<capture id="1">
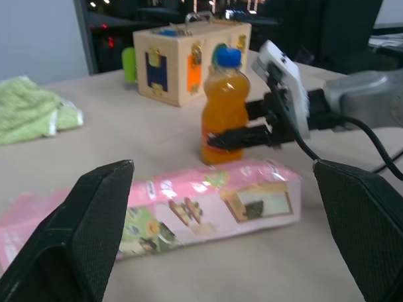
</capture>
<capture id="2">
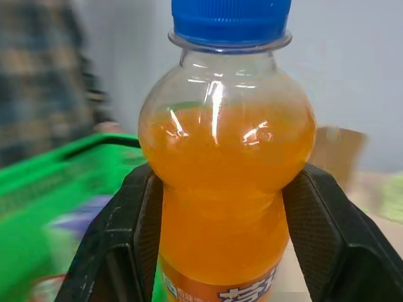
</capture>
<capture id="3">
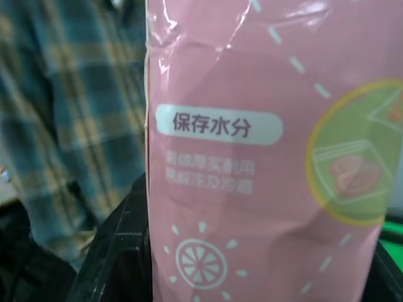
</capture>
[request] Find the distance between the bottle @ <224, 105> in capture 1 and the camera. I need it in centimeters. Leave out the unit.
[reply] 28.9
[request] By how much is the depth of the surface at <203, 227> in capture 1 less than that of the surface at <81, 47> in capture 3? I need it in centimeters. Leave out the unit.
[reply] 24.0
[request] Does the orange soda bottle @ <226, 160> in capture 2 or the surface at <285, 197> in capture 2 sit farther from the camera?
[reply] surface at <285, 197> in capture 2
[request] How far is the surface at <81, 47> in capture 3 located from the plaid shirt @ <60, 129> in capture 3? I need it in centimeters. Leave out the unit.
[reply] 15.2
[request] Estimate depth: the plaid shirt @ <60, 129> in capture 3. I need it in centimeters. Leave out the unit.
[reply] 46.5
